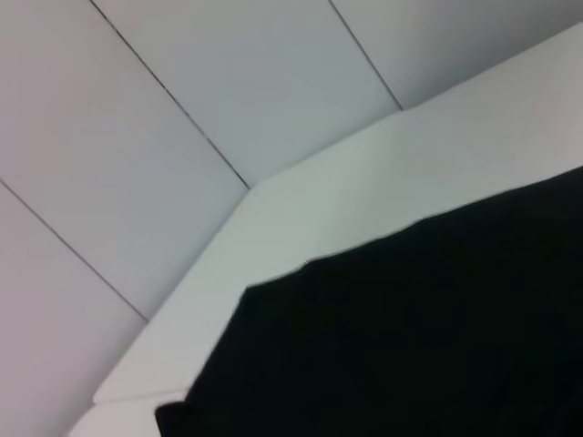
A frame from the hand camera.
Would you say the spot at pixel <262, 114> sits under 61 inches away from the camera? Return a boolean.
True
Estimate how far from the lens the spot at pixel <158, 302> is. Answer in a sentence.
The spot at pixel <158, 302> sits 1037 millimeters from the camera.
